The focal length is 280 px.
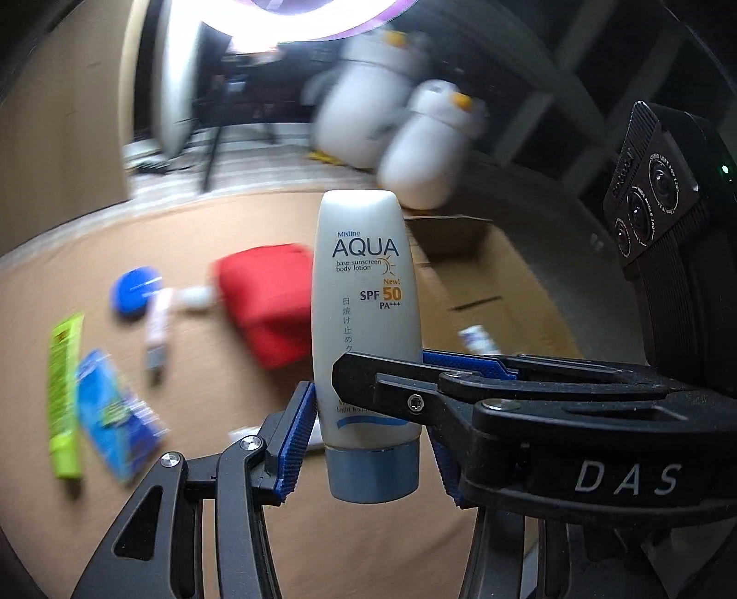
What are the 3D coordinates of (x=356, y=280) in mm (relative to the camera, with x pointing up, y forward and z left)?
(13, 113, 5)

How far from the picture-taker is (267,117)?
0.39m

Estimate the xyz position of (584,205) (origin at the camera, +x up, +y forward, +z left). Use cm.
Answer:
(58.3, 112.1, -114.4)

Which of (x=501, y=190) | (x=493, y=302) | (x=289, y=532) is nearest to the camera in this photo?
(x=289, y=532)

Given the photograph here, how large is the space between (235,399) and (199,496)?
0.502ft

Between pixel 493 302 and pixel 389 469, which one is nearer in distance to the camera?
pixel 389 469

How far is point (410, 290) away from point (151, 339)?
0.21 metres

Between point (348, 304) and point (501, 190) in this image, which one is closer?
point (348, 304)

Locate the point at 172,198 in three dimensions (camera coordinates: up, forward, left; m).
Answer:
(0.152, 0.285, 0.261)

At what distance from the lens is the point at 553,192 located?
3.155ft

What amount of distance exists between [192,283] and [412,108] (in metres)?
0.34

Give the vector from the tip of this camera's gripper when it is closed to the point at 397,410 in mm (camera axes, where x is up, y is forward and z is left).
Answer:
(6, -49, -8)

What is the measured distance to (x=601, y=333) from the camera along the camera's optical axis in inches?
18.74

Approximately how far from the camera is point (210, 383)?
7.79 inches

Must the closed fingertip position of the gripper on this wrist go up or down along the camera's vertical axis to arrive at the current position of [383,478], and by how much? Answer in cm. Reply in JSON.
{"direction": "down", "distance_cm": 3.0}

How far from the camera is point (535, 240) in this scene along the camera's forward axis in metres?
0.56

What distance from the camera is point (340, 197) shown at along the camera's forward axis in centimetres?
12.1

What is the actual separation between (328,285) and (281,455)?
2.66 inches

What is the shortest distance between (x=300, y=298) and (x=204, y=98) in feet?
1.17

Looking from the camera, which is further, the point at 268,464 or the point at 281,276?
the point at 281,276

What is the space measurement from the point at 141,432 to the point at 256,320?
131 millimetres

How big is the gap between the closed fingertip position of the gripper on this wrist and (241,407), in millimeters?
127

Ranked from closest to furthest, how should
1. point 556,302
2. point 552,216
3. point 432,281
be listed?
point 432,281, point 556,302, point 552,216

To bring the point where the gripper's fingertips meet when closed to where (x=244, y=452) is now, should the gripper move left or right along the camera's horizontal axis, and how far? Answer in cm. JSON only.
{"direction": "left", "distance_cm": 3.6}

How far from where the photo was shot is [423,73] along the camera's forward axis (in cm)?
32.0

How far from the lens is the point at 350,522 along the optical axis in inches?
6.91

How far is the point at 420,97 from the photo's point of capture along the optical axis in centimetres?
29.2
